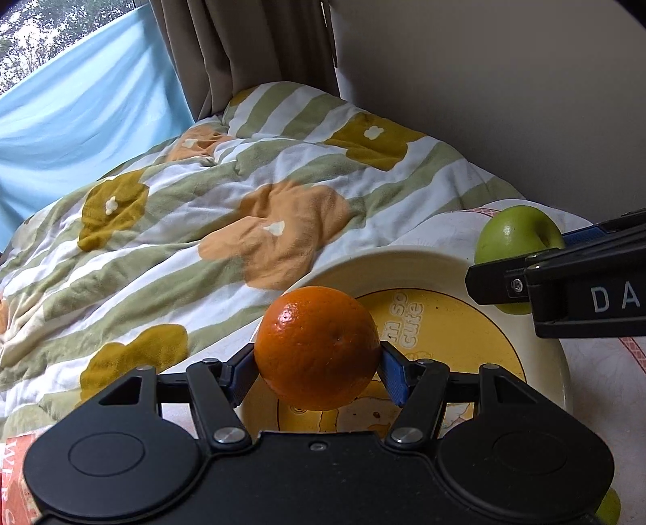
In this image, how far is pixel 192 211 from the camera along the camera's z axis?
0.582m

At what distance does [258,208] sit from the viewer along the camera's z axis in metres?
0.595

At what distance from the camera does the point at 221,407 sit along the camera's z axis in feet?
0.242

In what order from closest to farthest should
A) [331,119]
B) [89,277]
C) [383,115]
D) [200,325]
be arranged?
1. [200,325]
2. [89,277]
3. [331,119]
4. [383,115]

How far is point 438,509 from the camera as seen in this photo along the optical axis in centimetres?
3.9

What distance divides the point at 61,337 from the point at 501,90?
1206 millimetres

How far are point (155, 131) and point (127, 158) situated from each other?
0.169m

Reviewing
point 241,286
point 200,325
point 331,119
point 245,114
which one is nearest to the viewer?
point 200,325

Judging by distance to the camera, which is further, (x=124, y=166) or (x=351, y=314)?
(x=124, y=166)

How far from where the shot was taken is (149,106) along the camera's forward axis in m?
0.955

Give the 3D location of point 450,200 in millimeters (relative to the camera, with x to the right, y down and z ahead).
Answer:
(239, -145, 495)

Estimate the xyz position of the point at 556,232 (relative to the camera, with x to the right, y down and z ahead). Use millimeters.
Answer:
(115, -23, 111)

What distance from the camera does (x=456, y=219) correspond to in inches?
10.97

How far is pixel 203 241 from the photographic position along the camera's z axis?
543 millimetres

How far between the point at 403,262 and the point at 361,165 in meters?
0.473

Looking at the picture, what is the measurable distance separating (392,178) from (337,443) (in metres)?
0.609

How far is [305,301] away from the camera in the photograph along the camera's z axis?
0.433ft

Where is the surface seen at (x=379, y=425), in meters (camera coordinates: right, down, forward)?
(0.036, 0.086, 0.162)

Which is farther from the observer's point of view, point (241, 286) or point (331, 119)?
point (331, 119)

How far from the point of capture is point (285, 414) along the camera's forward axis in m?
0.171

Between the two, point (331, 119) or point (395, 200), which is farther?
point (331, 119)

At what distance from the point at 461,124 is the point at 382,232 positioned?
55.2 cm

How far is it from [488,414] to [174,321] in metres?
0.478
